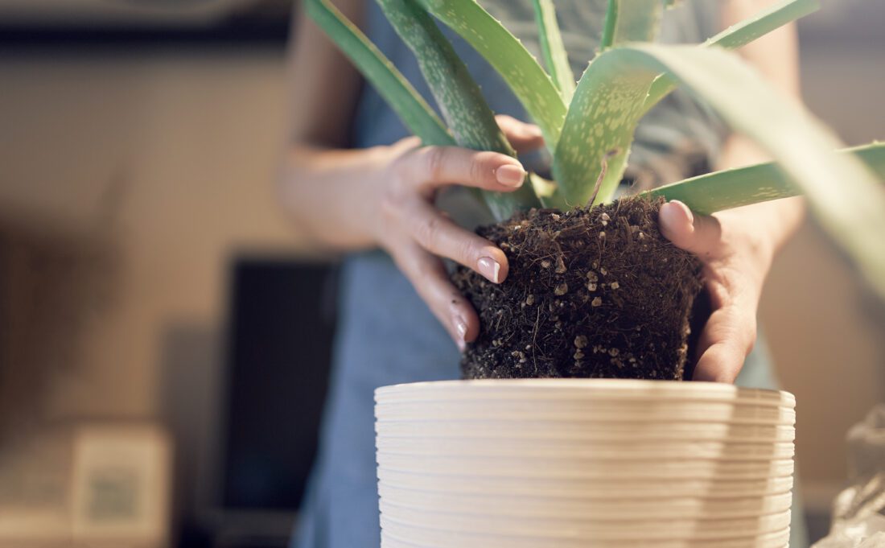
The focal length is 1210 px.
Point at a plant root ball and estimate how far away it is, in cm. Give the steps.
Position in the image: (583, 297)
Opposite edges: (479, 312), (700, 279)
Span in pixels = sqrt((700 - 479)^2 + (312 - 279)^2) = 223 px
Physical span ≈ 11.5 cm
Depth = focal length * physical span / span in pixels = 1210 * 11.5 / 223 = 62.4 cm
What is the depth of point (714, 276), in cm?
65.6
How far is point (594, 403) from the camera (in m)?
0.53
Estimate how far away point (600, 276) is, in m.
0.61
